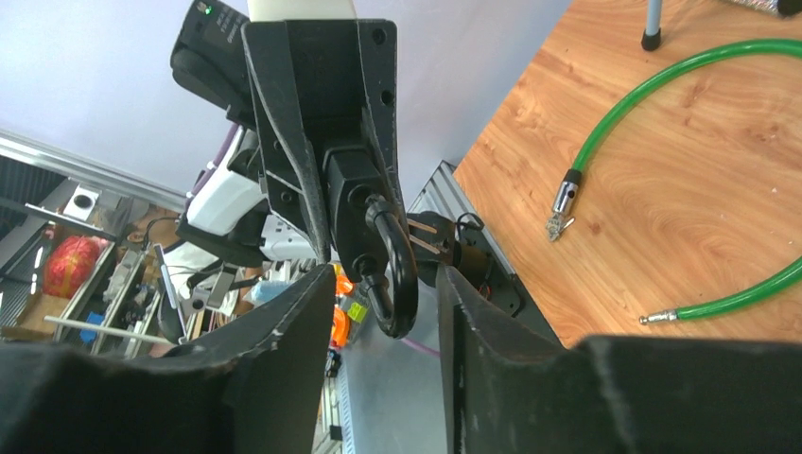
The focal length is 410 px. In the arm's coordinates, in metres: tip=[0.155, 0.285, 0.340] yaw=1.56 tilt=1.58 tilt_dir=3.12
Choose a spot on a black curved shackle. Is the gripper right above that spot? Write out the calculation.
Black curved shackle: at (396, 309)
Where the gripper would land: (773, 419)
Gap right in the picture ≈ -0.001 m
Gap up in the picture ≈ -0.012 m (measured parallel to the ground, though from here the point appears above the landing spot)
Picture right, in the arm's axes = (cos(yaw), sin(yaw)) = (cos(1.56), sin(1.56)) = (0.011, 1.000)
Picture up, in the arm's axes = (-sin(yaw), cos(yaw)) = (-1.000, 0.011)
Move = gap right * picture right + gap up * picture up = -0.001 * (0.011, 1.000) + (-0.012) * (-1.000, 0.011) = (0.012, -0.001) m
New position = tip + move = (0.155, 0.285) + (0.012, -0.001) = (0.167, 0.284) m
Length of the move = sqrt(0.012^2 + (-0.001)^2) = 0.012 m
Lined up (within 0.02 m)? 0.012 < 0.02, so yes
